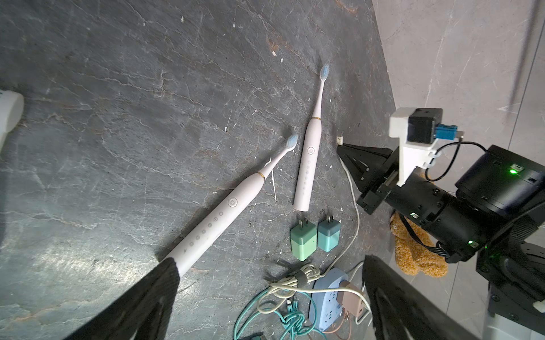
(1) Test item: indicate whether the green adapter near (303,234) is located left or right of the gripper.
Solution: right
(2) would 49 centimetres of forward travel leave the gripper short of the toothbrush near (313,135)
Solution: no
(3) Looking down the gripper's axis, how far ahead of the tips is the green adapter near (303,234) (centimeters)? Round it. Write numbers in words.
Solution: sixteen centimetres
(4) How far is the toothbrush near (313,135) laterally from where the fingertips are (centimeters)? Round it. Write numbers in words.
Solution: right six centimetres
